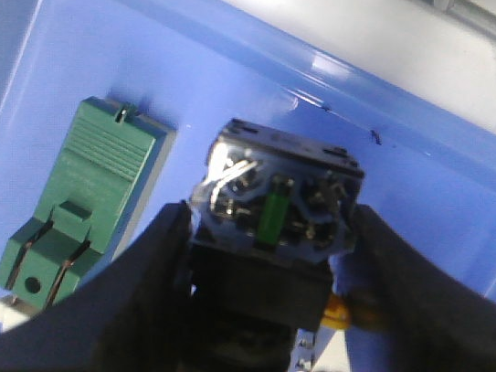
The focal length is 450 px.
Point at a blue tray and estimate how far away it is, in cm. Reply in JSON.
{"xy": [429, 154], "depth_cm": 22.7}
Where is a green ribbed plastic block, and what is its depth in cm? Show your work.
Location: (89, 188)
Edges: (33, 306), (136, 110)
Size in the image = √((136 − 33)² + (306 − 110)²) = 221 px
Physical size ≈ 11.1 cm
Distance from the camera = focal length × physical size ÷ size in the image = 450 × 11.1 ÷ 221 = 22.6 cm
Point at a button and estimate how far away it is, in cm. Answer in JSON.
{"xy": [279, 211], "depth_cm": 10.3}
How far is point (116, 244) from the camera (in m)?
0.244
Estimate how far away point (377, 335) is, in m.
0.091
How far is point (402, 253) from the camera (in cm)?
9.3
